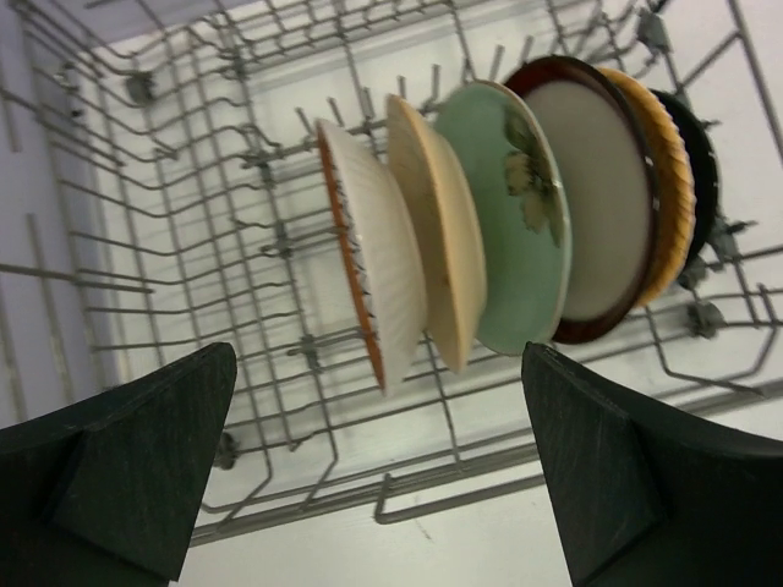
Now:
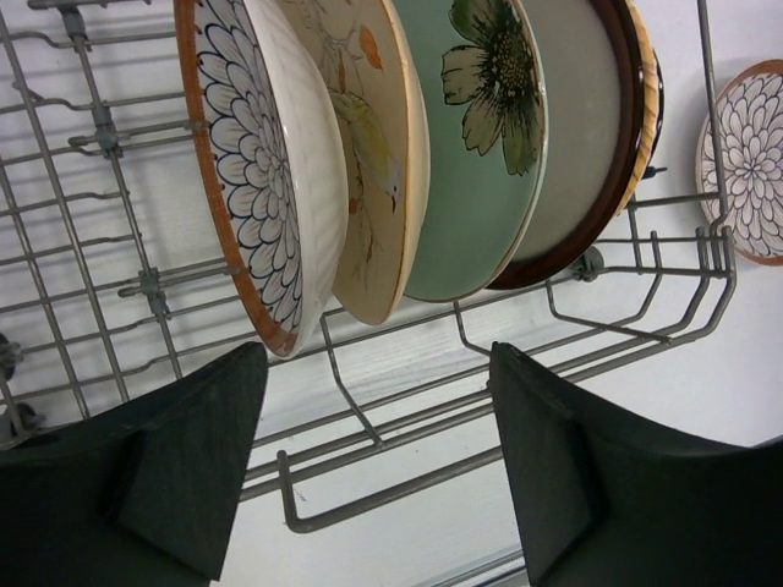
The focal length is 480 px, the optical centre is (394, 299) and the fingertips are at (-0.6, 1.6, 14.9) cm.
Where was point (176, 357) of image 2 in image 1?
[325, 403]
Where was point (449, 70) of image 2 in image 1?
[508, 170]
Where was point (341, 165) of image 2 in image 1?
[412, 252]
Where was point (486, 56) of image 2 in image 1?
[529, 159]
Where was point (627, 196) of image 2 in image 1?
[678, 252]
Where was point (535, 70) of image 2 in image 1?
[550, 169]
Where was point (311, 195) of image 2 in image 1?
[380, 275]
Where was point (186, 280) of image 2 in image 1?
[333, 342]
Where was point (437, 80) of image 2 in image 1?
[500, 178]
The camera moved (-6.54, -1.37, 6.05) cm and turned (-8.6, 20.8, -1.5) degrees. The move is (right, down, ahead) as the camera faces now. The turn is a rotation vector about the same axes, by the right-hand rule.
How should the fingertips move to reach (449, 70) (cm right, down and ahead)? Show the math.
Match in image 1: (508, 170)
Lens distortion: small
Corrected for the turn = (508, 170) rotated by (8.6, -20.8, 1.5) degrees = (337, 93)
Parallax in x = 337 - 449 = -112 px
Pixels from centre = 337 - 394 = -57 px
Depth = (focal length * move right - pixels from centre * move ahead) / parallax = (480 * (-6.54) - (-57) * 6.05) / (-112) = (-3139.2 - (-344.85)) / (-112) = -2794.35 / (-112) = 24.9 cm
Right of the camera ≈ 2.9 cm
Down from the camera ≈ -12.1 cm
Offset = (right, down, depth) - fingertips = (2.9, -12.1, 24.9) - (-0.6, 1.6, 14.9) = (3.5, -13.7, 10.0) cm
Between the fingers? no
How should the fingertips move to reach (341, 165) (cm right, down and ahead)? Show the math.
Match in image 1: (412, 252)
Lens distortion: small
Corrected for the turn = (412, 252) rotated by (8.6, -20.8, 1.5) degrees = (232, 170)
Parallax in x = 232 - 341 = -109 px
Pixels from centre = 232 - 394 = -162 px
Depth = (focal length * move right - pixels from centre * move ahead) / parallax = (480 * (-6.54) - (-162) * 6.05) / (-109) = (-3139.2 - (-980.1)) / (-109) = -2159.1 / (-109) = 19.8 cm
Right of the camera = (x - centre x) * depth / focal length = (341 - 394) * 19.8 / 480 = -2.2 cm
Down from the camera = (y - centre y) * depth / focal length = (165 - 299) * 19.8 / 480 = -5.5 cm
Offset = (right, down, depth) - fingertips = (-2.2, -5.5, 19.8) - (-0.6, 1.6, 14.9) = (-1.6, -7.1, 4.9) cm
Between the fingers? no
